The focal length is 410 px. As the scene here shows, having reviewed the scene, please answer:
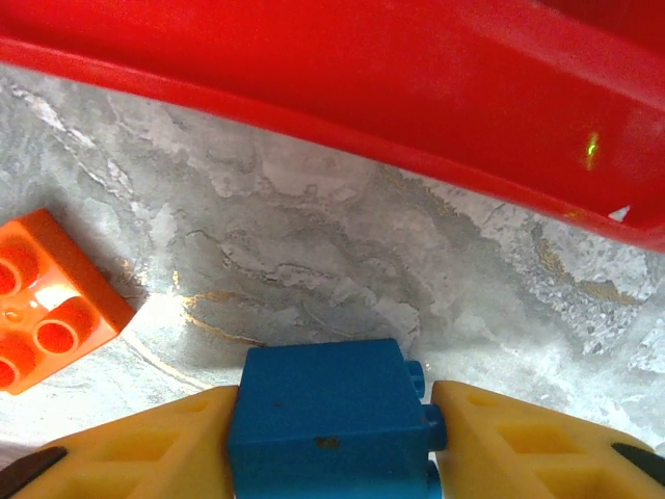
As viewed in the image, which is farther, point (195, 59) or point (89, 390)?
point (89, 390)

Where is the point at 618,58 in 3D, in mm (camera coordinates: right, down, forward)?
(60, -40, 84)

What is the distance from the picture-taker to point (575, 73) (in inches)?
3.31

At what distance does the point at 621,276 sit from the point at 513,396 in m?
0.043

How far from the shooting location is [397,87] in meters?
0.085

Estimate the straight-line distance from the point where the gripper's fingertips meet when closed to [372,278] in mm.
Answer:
30

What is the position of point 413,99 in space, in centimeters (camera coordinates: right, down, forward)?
(1.7, -3.2, 8.6)

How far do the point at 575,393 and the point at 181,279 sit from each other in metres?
0.113

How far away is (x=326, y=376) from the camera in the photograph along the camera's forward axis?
0.299 feet

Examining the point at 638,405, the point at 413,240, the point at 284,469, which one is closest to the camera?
the point at 284,469

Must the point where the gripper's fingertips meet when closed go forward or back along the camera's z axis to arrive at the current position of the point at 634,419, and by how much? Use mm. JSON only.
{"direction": "forward", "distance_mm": 27}

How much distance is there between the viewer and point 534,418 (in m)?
0.071

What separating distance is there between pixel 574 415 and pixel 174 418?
111 mm

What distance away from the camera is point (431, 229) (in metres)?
0.096

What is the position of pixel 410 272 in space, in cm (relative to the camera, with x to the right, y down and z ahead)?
(1.9, 0.6, 10.0)

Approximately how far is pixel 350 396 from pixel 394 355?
18 mm

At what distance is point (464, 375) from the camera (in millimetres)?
111

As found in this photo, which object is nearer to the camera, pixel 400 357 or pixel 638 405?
pixel 400 357

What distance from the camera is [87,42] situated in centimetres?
7.8

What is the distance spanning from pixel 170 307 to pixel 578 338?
10.7 cm

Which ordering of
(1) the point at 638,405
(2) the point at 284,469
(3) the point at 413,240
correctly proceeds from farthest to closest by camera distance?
(1) the point at 638,405
(3) the point at 413,240
(2) the point at 284,469

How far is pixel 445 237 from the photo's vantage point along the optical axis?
0.318 feet

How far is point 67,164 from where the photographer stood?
86 mm

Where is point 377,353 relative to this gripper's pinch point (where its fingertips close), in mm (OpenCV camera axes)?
(10, -10, 5)

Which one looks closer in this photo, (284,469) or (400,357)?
(284,469)

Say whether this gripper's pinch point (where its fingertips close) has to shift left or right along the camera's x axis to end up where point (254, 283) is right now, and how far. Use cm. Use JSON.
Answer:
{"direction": "left", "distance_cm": 2.0}
